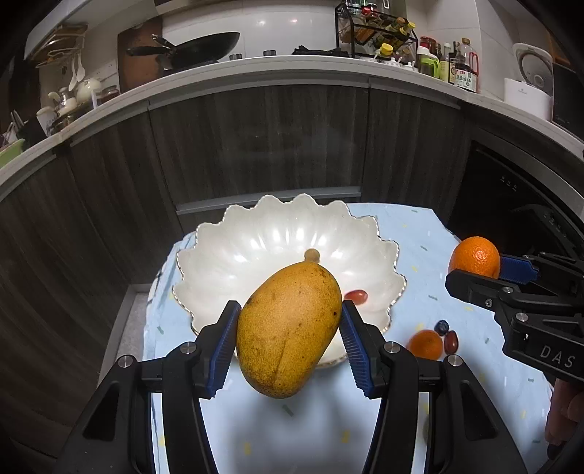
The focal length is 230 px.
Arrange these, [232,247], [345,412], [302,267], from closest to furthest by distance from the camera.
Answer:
[302,267] → [345,412] → [232,247]

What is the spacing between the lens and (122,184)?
543 mm

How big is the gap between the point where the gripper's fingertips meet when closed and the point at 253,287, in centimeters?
18.9

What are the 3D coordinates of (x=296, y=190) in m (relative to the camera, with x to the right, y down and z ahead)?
(0.020, -0.170, 0.648)

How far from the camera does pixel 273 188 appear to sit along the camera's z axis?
0.635 metres

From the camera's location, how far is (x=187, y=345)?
75 mm

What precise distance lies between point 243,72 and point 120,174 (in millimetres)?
467

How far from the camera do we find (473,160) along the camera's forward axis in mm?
519

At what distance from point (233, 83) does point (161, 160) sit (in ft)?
0.960

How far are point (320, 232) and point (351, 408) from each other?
267 millimetres

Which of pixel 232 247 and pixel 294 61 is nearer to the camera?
pixel 232 247

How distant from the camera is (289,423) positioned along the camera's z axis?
176 millimetres

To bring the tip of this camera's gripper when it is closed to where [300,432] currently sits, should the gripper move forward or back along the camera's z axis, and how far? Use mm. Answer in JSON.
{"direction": "forward", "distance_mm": 37}

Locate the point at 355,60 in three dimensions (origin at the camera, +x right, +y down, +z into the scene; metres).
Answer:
(0.161, -0.458, 0.388)

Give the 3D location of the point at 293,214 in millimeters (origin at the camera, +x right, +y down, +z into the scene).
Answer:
(7, -56, 376)

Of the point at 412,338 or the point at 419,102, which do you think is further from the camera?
the point at 419,102

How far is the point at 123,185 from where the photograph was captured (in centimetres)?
54.5

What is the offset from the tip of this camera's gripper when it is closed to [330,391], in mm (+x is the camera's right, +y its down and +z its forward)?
(43, 118, 72)

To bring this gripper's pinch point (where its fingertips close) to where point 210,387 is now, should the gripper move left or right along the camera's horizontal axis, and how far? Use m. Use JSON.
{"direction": "left", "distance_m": 0.027}

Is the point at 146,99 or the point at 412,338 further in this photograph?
the point at 146,99

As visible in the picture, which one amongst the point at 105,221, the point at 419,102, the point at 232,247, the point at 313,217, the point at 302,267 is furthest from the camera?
the point at 105,221

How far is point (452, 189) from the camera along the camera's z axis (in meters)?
0.658

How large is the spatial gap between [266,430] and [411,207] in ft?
1.601

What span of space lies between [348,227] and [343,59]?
427mm

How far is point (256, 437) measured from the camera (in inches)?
6.38

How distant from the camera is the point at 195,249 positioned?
0.966ft

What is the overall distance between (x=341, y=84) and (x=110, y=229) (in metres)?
0.890
